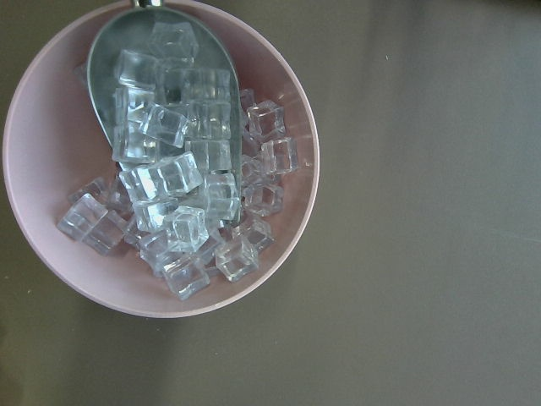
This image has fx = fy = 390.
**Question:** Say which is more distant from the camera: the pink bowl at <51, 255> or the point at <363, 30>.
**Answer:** The point at <363, 30>

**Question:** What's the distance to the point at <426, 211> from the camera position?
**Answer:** 0.340 m

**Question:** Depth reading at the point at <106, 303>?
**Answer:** 0.253 m

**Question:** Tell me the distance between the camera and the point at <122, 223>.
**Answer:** 0.294 m

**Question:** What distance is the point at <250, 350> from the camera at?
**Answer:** 0.354 m

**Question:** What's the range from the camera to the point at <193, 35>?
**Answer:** 0.246 m

